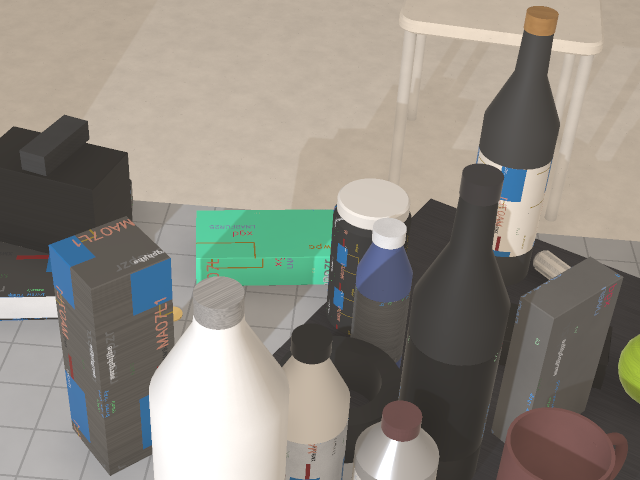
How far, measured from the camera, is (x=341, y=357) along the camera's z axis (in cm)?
96.1

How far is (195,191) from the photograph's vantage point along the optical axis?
2470 mm

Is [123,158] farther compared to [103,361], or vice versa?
[123,158]

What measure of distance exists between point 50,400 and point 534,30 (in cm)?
56.6

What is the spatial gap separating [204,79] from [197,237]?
74.28 inches

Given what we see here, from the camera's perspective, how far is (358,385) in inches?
38.34

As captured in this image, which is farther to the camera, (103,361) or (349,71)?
(349,71)

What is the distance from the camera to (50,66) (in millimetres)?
2935

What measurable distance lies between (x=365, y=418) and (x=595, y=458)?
0.631ft

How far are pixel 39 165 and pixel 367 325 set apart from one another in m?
0.358

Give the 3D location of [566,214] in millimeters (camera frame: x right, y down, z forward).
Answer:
(590, -61, 2474)

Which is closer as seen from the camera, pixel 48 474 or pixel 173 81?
pixel 48 474

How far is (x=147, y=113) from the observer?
108.36 inches

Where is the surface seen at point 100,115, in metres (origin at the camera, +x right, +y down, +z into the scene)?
(-0.580, -0.329, 2.731)

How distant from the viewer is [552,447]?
0.859 m

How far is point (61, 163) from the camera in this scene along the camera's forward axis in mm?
1039

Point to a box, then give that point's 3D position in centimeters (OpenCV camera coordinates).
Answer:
[112, 335], at (-16.0, 7.4, 79.9)

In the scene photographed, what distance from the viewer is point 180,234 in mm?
1166
